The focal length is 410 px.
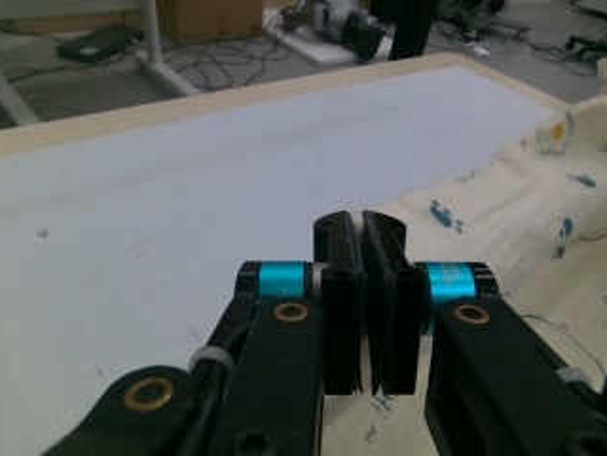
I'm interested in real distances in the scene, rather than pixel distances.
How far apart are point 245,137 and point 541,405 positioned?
31.5 cm

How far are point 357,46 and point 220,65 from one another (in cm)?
76.2

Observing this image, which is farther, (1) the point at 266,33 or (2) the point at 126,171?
(1) the point at 266,33

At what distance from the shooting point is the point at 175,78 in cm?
170.9

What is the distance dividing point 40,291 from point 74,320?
0.089 feet

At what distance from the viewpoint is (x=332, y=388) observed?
0.081 meters

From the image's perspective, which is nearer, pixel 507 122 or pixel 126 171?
pixel 126 171

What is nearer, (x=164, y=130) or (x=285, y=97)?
(x=164, y=130)

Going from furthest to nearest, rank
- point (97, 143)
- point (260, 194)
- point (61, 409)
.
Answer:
1. point (97, 143)
2. point (260, 194)
3. point (61, 409)

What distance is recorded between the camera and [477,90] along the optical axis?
0.486 m

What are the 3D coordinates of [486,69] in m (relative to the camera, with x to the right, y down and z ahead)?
(0.257, -0.222, 0.566)

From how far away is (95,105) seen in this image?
1.609 m

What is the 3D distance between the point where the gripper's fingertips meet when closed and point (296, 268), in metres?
0.032

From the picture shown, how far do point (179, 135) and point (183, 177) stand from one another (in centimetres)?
5.8

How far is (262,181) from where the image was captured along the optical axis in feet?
0.975

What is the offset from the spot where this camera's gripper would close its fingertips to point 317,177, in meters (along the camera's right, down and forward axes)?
(-0.003, -0.044, 0.197)

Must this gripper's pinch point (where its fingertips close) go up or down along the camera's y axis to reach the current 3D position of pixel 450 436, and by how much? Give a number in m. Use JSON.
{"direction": "down", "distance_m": 0.029}

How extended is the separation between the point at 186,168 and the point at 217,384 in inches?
10.16

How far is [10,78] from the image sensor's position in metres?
1.685

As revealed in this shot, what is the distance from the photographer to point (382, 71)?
51.4 centimetres

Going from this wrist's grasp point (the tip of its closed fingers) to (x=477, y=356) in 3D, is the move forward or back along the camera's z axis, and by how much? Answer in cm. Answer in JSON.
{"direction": "back", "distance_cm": 5.3}

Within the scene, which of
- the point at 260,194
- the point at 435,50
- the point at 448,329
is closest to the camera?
the point at 448,329

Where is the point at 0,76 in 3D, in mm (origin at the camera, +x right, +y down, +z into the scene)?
(-1081, -540, 1480)

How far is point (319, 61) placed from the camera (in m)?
2.136

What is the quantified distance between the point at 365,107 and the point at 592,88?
284.6 centimetres

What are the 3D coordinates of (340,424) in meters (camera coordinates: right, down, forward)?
(0.016, 0.084, 0.175)

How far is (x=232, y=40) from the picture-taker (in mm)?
2275
